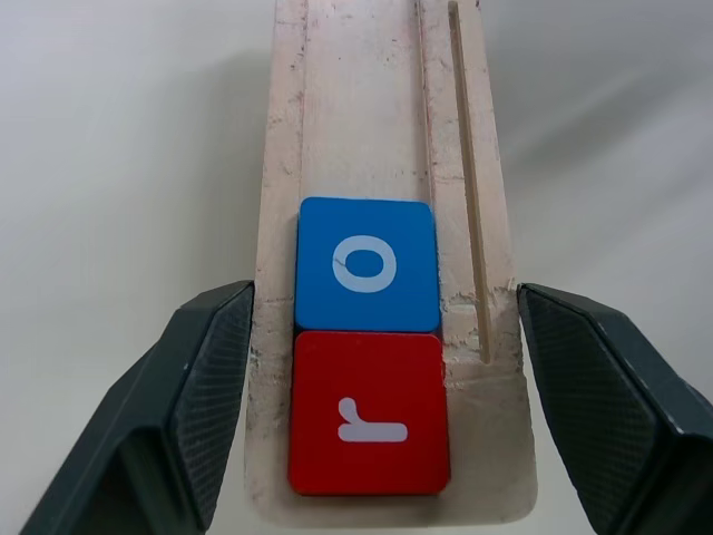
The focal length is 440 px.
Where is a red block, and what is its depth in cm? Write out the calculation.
Location: (370, 418)
Opposite edges: (369, 333), (369, 494)
Apparent size = 494 − 333 = 161 px
True size ≈ 3.1 cm
Depth = focal length × true size / apparent size = 440 × 3.1 / 161 = 8.5 cm
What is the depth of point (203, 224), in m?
0.143
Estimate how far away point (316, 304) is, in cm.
9.5
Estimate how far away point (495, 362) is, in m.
0.096
